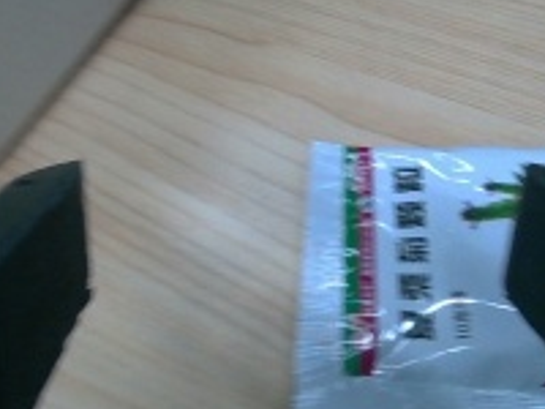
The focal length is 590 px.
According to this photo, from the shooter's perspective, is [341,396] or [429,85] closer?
[341,396]

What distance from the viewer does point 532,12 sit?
186 millimetres

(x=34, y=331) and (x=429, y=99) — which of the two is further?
(x=429, y=99)

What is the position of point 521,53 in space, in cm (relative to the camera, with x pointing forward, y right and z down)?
(17.7, 7.3, -4.5)

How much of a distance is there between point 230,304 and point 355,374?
1.36 inches

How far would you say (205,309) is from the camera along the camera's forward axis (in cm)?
14.4

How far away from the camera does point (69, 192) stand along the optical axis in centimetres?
8.6

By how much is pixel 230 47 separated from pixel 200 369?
102mm

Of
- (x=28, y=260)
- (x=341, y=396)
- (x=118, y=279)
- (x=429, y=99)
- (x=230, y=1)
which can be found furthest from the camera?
(x=230, y=1)

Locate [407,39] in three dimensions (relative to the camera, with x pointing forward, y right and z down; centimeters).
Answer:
(18.4, 4.1, -5.1)

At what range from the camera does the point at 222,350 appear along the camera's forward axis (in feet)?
0.454

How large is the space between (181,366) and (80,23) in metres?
0.108

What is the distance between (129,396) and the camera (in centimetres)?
13.4

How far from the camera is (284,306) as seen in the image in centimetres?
14.3

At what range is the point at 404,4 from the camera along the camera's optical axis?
192 mm

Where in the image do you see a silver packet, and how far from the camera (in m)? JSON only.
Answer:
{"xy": [456, 287], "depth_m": 0.135}

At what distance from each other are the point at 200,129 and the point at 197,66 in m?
0.025

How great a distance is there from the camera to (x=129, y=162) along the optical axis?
16.8cm
